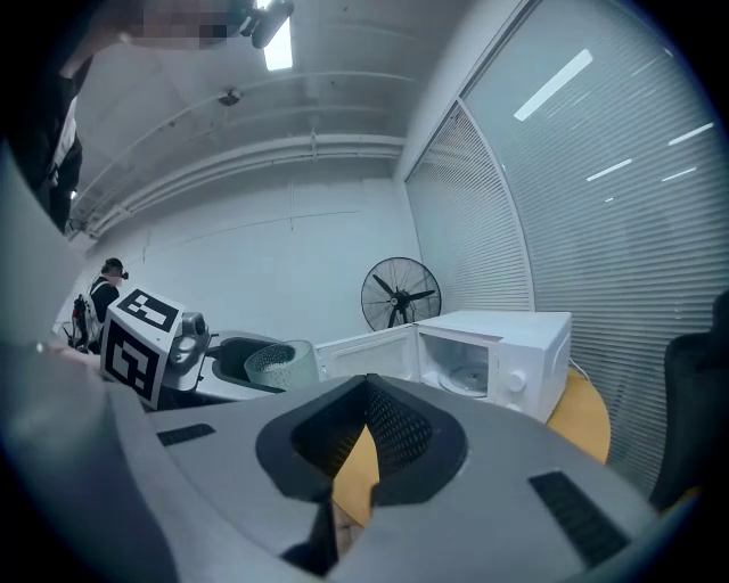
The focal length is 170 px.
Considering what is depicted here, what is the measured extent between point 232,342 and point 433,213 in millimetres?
1584

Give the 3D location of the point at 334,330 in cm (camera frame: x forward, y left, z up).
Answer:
(174.2, 32.3, -41.6)

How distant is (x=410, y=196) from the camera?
166.7cm

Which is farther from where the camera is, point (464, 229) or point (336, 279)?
point (336, 279)

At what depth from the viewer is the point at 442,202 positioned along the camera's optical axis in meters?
1.220

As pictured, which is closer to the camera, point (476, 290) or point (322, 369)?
point (322, 369)

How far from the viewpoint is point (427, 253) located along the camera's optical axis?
5.144 feet

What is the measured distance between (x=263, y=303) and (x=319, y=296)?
0.617 meters

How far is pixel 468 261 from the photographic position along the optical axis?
42.52 inches

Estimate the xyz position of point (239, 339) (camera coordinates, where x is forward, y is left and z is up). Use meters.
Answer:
(0.187, 0.160, -0.063)

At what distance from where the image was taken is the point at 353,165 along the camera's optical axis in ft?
6.212

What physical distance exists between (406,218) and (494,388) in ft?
5.975

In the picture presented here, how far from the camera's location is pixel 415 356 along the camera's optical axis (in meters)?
0.596

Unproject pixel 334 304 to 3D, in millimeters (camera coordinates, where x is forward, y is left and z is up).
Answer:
(1759, 323, -144)

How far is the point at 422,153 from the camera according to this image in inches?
50.07

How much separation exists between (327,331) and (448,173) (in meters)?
1.783

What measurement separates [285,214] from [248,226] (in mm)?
456

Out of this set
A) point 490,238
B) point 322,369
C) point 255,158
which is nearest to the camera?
point 322,369

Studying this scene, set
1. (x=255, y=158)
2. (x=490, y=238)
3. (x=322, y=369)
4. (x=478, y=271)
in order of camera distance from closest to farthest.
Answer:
(x=322, y=369)
(x=490, y=238)
(x=478, y=271)
(x=255, y=158)

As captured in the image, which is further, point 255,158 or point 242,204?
point 242,204

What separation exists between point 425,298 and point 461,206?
2.710 feet

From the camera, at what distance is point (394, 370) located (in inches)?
22.40

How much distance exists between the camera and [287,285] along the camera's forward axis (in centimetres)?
172.2
